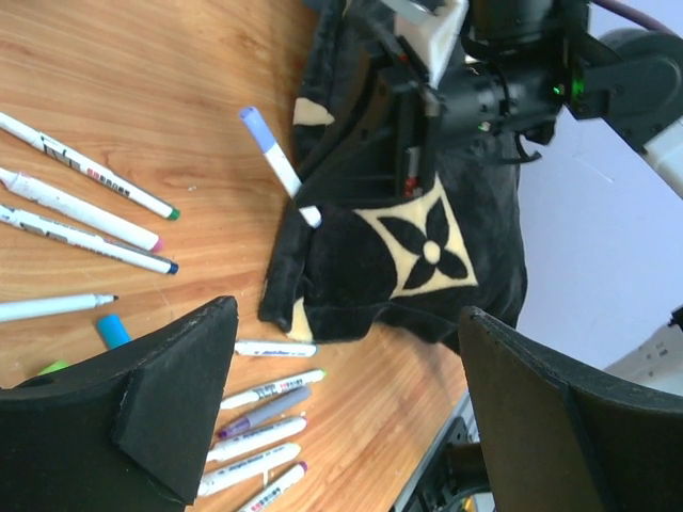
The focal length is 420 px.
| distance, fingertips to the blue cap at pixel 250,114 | 6 in |
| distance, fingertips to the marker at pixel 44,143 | 9 in |
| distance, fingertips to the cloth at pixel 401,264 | 11 in |
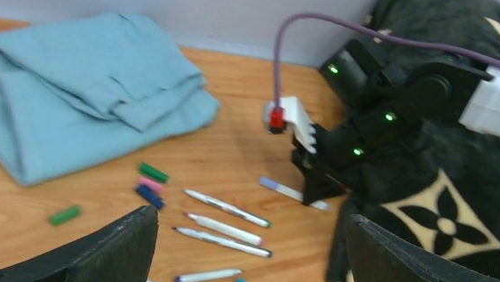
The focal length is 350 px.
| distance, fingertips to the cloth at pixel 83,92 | 15 in |
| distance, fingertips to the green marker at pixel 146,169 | 13 in |
